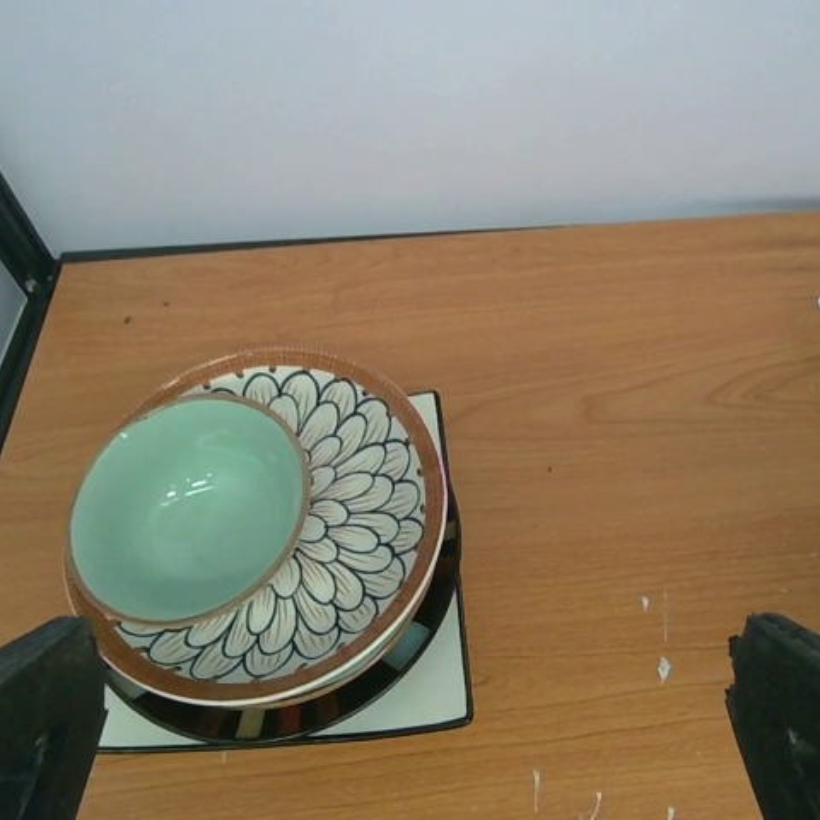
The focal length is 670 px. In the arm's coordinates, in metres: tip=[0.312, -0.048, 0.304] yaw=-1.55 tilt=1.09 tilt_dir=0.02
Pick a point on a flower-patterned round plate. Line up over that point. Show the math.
Flower-patterned round plate: at (354, 576)
Going straight down, the gripper lands: below the picture
Offset right in the picture ≈ -0.034 m
Offset up in the picture ≈ 0.119 m
Picture right, in the arm's axes = (cos(yaw), sin(yaw)) = (cos(-1.55), sin(-1.55)) = (0.021, -1.000)
Picture up, in the arm's axes = (-sin(yaw), cos(yaw)) = (1.000, 0.021)
Move = offset right × picture right + offset up × picture up = -0.034 × (0.021, -1.000) + 0.119 × (1.000, 0.021) = (0.118, 0.036) m
Target = tip + move = (0.312, -0.048) + (0.118, 0.036) = (0.430, -0.012) m
Distance to move = √(0.118² + 0.036²) = 0.123 m
Lined up before moving (within 0.02 m)? 0.123 ≥ 0.02, so no
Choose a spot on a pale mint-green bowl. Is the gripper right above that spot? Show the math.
Pale mint-green bowl: at (192, 503)
Going straight down, the gripper lands: below the picture
Offset right in the picture ≈ -0.122 m
Offset up in the picture ≈ 0.153 m
Picture right, in the arm's axes = (cos(yaw), sin(yaw)) = (cos(-1.55), sin(-1.55)) = (0.021, -1.000)
Picture up, in the arm's axes = (-sin(yaw), cos(yaw)) = (1.000, 0.021)
Move = offset right × picture right + offset up × picture up = -0.122 × (0.021, -1.000) + 0.153 × (1.000, 0.021) = (0.150, 0.125) m
Target = tip + move = (0.312, -0.048) + (0.150, 0.125) = (0.462, 0.077) m
Distance to move = √(0.150² + 0.125²) = 0.195 m
Lined up (within 0.02 m)? 0.195 ≥ 0.02, so no
